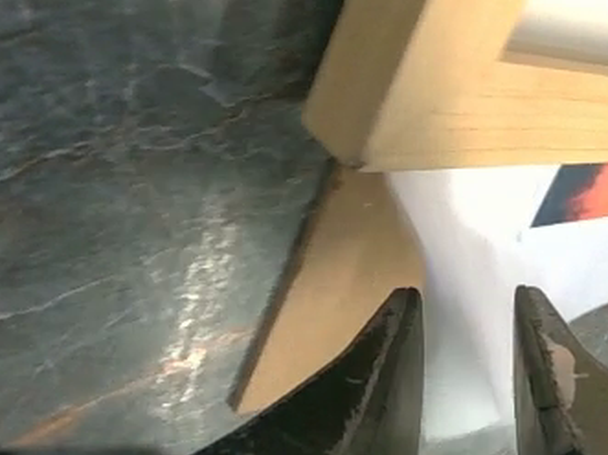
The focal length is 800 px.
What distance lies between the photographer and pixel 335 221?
0.16 meters

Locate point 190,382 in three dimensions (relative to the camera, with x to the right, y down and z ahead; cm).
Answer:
(-2.1, 3.1, 16.7)

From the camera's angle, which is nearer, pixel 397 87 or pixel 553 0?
pixel 397 87

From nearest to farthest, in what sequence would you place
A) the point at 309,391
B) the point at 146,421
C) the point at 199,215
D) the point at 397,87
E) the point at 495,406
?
the point at 309,391 < the point at 397,87 < the point at 199,215 < the point at 146,421 < the point at 495,406

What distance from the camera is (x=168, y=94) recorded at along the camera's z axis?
119 millimetres

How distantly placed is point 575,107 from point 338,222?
0.172ft

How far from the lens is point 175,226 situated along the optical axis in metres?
0.14

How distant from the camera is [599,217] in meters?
0.23

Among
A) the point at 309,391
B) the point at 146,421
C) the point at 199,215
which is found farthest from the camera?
the point at 146,421

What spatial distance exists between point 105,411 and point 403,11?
9.3 centimetres

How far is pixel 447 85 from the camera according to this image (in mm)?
123

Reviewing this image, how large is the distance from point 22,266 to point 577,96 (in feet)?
0.33

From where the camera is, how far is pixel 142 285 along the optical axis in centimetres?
14.1

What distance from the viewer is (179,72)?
11.8 centimetres

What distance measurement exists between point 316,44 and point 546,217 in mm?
103

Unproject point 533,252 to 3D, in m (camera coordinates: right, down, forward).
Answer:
(0.065, 0.007, 0.217)

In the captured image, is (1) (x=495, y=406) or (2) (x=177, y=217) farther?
(1) (x=495, y=406)

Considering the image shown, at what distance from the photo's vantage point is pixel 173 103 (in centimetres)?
12.1

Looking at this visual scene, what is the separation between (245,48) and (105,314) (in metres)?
0.05

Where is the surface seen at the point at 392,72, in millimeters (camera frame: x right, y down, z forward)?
(13, -23, 115)

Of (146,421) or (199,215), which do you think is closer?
(199,215)

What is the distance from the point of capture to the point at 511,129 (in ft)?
0.47
